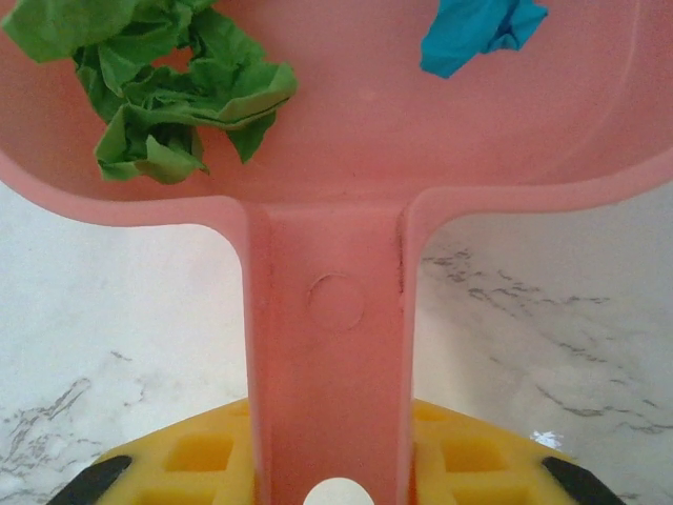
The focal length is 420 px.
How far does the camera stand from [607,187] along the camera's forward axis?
0.06 metres

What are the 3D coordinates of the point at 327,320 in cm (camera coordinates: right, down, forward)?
(-0.1, 1.0, 6.6)

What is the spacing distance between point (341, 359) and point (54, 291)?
127mm

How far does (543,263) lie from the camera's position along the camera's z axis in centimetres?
11.5

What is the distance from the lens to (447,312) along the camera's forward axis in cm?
11.9

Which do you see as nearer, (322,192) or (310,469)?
(310,469)

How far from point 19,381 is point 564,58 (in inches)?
7.66

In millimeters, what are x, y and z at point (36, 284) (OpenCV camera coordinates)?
(-107, 10, 146)

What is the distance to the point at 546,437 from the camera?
0.371 ft

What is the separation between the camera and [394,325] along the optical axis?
6.4 centimetres

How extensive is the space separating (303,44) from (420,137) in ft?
0.12

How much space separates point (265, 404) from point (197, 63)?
0.255ft

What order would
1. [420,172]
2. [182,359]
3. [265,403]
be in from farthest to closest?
[182,359], [420,172], [265,403]

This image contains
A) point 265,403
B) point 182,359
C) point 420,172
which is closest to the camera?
point 265,403

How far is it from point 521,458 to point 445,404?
0.183 feet

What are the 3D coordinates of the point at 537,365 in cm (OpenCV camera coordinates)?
(5.6, 3.0, 11.4)

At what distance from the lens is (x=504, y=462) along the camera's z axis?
2.51 inches

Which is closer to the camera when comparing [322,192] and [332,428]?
[332,428]

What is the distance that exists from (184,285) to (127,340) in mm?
28

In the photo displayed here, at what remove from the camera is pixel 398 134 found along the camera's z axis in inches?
3.97

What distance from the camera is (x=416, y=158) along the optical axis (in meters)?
0.10

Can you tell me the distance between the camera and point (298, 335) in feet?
0.22

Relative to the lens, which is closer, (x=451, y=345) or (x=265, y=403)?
(x=265, y=403)
